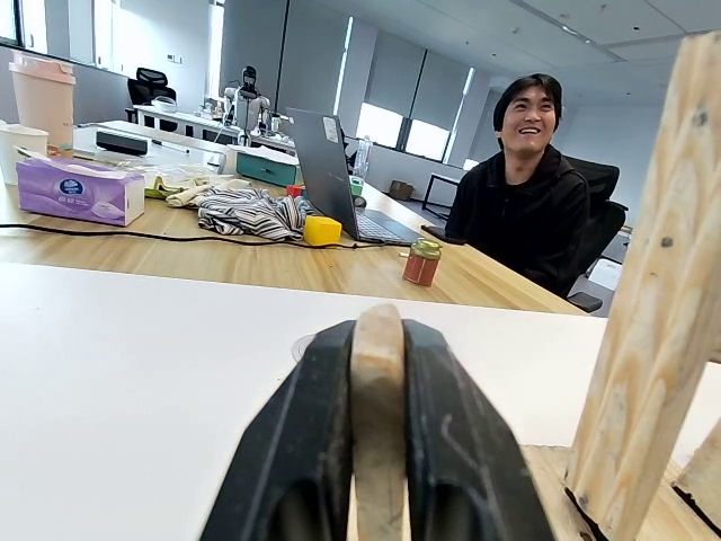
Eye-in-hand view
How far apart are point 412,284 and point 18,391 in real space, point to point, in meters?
Around 0.450 meters.
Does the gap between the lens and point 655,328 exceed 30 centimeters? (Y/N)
N.
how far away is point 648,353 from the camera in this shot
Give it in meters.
0.140 meters or so.
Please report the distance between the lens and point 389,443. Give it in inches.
It's about 3.0 inches away.
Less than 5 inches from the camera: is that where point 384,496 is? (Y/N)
Y.
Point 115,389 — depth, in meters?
Point 115,389 sits about 0.213 meters away.
